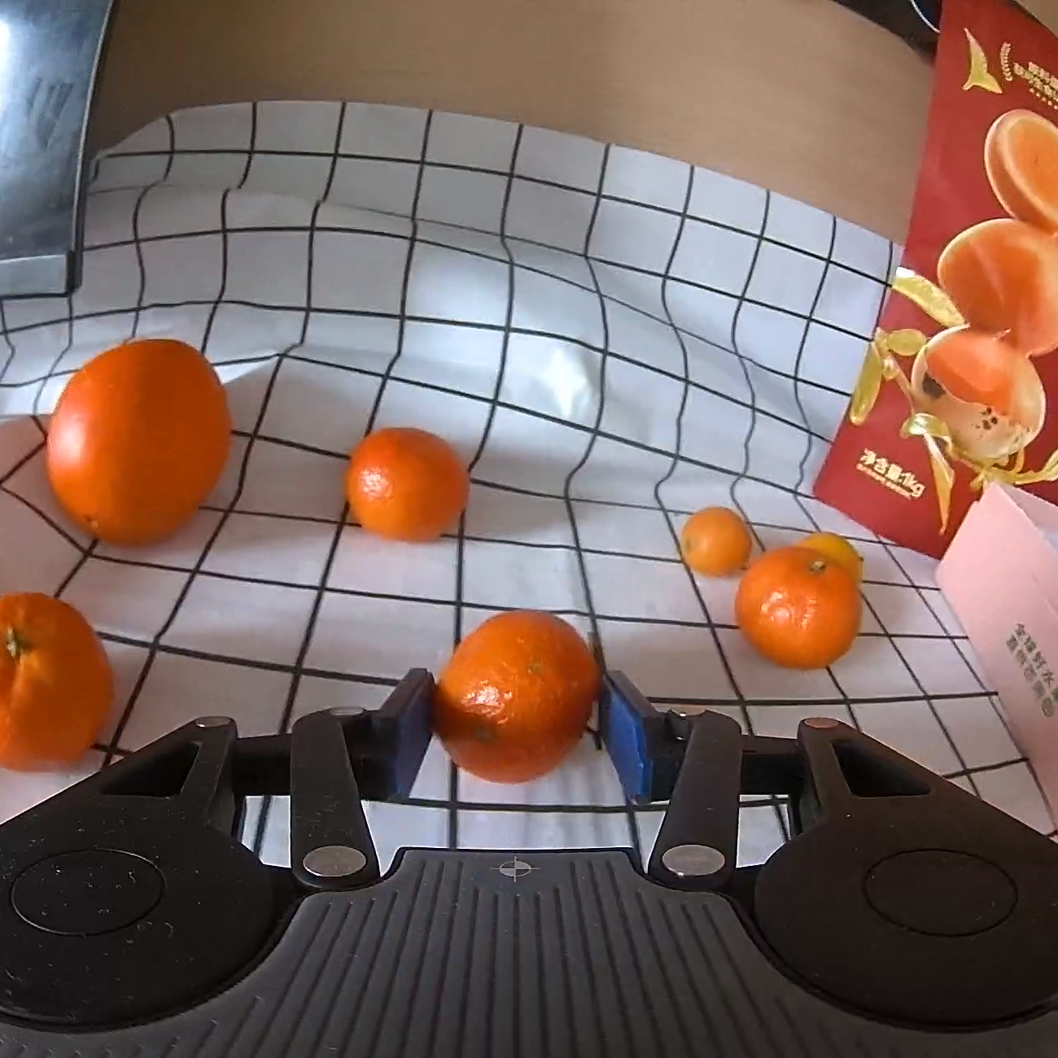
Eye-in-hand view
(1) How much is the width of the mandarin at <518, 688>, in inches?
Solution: 1.4 inches
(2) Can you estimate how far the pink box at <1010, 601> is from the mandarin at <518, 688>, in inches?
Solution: 9.7 inches
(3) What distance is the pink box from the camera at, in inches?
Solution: 8.3 inches
